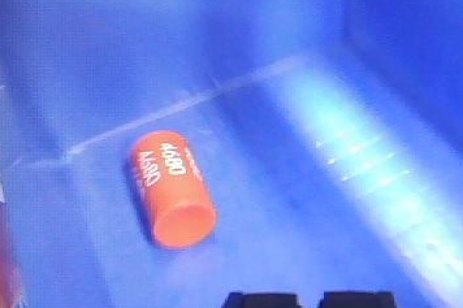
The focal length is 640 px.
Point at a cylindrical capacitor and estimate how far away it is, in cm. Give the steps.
Position in the image: (171, 181)
Edge pixels: (142, 197), (202, 179)
Size in the image = √((202 − 142)² + (197 − 179)²) = 63 px
Physical size ≈ 4.4 cm
Depth = focal length × physical size ÷ size in the image = 640 × 4.4 ÷ 63 = 44.7 cm
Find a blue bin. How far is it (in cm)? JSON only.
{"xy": [436, 121], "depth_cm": 50.8}
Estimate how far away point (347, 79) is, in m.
0.57
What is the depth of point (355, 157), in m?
0.50
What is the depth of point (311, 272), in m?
0.42
